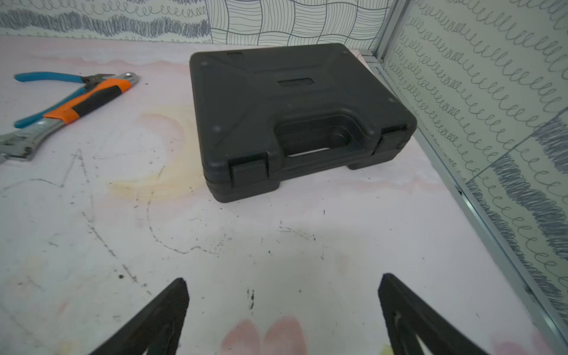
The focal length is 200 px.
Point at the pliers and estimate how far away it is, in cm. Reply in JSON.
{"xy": [46, 76], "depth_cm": 29.3}
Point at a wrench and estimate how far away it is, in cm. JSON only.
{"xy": [82, 103], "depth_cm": 25.7}
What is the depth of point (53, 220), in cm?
18.7
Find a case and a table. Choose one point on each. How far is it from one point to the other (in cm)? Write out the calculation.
Case: pixel (294, 117), depth ≈ 20.2 cm
Table: pixel (277, 246), depth ≈ 19.2 cm
Difference in the image plane ≈ 12.0 cm
Depth difference = 20.2 - 19.2 = 1.0 cm
Straight-line distance = sqrt(difference in the image plane^2 + depth difference^2) = sqrt(12.0^2 + 1.0^2) = 12.0 cm
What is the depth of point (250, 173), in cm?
17.7
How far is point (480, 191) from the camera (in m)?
0.293
